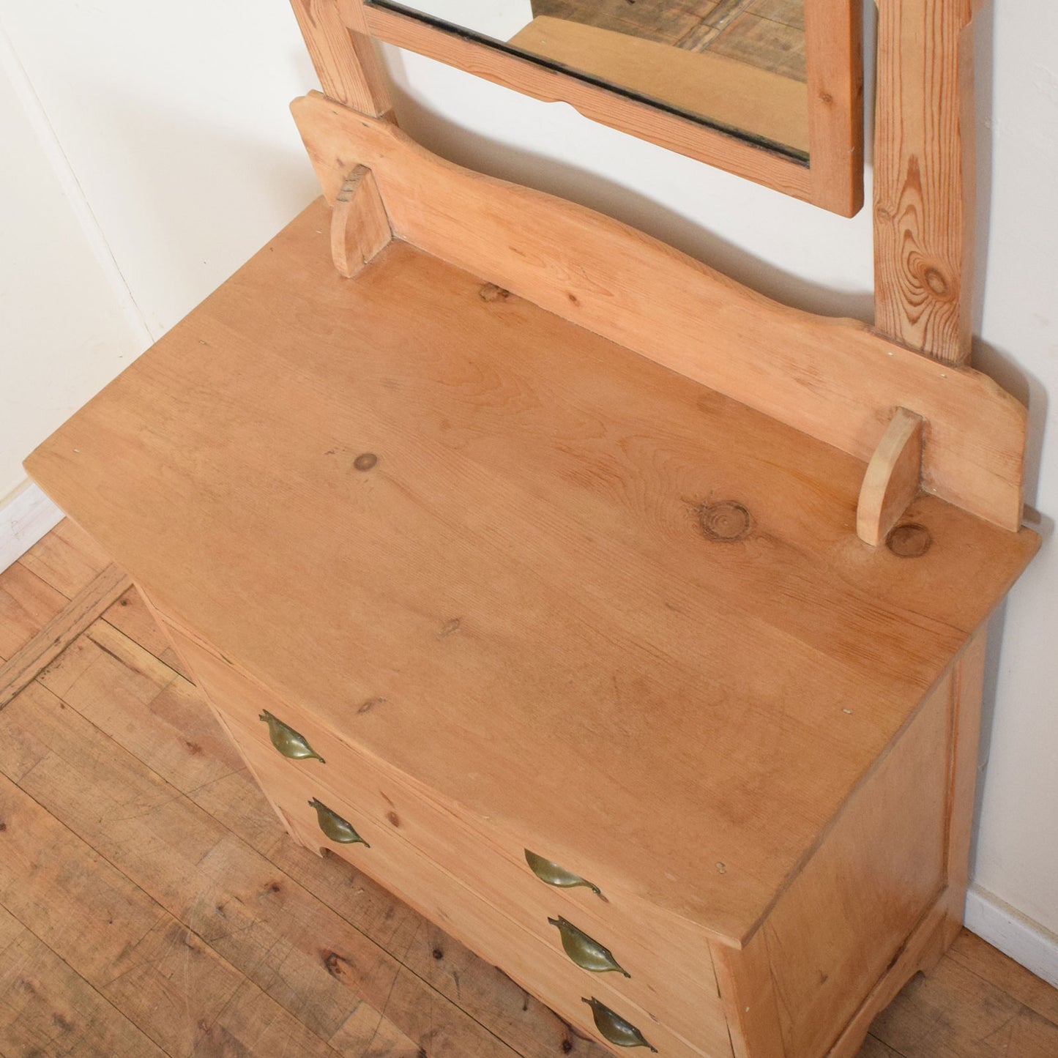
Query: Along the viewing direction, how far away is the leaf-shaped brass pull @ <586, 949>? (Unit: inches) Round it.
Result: approx. 79 in
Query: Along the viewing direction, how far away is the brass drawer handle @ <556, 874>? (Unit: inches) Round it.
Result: approx. 73 in
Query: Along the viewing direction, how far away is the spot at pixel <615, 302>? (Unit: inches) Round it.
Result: approx. 76 in
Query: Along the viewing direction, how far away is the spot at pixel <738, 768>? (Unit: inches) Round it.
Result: approx. 66 in
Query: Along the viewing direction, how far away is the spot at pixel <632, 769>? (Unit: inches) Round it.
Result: approx. 66 in
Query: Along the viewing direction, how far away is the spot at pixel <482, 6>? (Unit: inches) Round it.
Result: approx. 72 in
